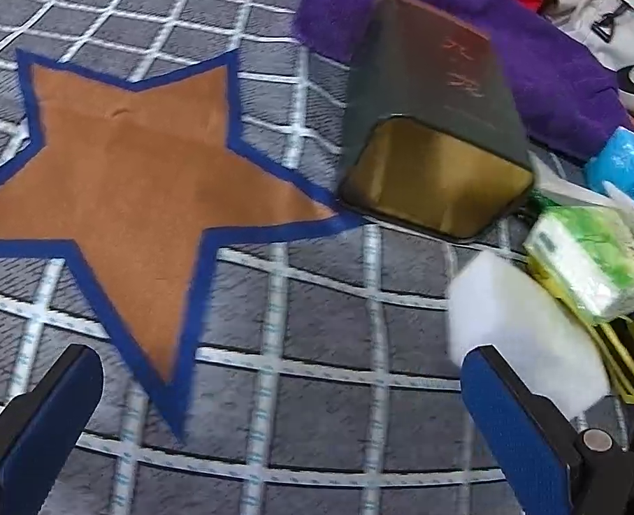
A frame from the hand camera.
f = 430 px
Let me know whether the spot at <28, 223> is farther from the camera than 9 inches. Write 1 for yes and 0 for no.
0
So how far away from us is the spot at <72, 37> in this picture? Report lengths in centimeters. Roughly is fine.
19
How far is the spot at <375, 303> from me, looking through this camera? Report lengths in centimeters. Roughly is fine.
18
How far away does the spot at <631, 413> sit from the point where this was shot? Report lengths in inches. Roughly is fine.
8
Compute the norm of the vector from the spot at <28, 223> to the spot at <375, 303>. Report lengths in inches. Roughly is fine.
6
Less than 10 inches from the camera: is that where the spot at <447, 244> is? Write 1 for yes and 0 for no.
1
